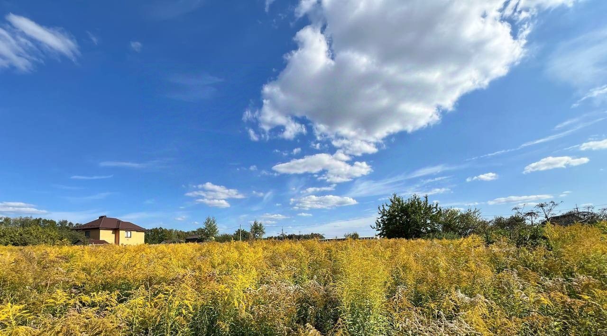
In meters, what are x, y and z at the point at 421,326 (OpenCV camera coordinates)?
(1.18, 1.59, 2.76)

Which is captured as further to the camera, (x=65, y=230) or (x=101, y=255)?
(x=65, y=230)

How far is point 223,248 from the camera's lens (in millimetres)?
8969

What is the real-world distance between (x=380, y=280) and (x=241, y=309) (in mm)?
1939

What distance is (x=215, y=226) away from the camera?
3123cm

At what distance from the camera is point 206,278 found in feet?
15.1

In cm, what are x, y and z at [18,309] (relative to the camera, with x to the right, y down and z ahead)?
(-334, 166, 324)

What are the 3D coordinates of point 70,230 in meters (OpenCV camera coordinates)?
(-40.20, 10.76, 47.62)

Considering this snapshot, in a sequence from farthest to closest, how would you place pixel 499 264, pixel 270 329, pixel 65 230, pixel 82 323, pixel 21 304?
pixel 65 230, pixel 499 264, pixel 21 304, pixel 270 329, pixel 82 323

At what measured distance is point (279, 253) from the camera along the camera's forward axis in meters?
9.34

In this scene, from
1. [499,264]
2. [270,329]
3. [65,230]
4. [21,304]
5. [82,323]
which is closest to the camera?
[82,323]

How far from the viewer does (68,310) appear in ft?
11.7

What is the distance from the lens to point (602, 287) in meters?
3.76

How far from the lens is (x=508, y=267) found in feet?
18.9

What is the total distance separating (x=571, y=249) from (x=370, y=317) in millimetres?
4670

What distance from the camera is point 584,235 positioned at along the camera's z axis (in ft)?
20.9

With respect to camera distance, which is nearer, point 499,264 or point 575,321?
point 575,321

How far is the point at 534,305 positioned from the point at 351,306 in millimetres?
2316

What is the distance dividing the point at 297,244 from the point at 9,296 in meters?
8.16

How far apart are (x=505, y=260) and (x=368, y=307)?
463cm

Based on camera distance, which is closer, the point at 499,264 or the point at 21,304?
the point at 21,304

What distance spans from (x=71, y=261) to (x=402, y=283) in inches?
312

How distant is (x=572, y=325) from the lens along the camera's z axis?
10.2 ft
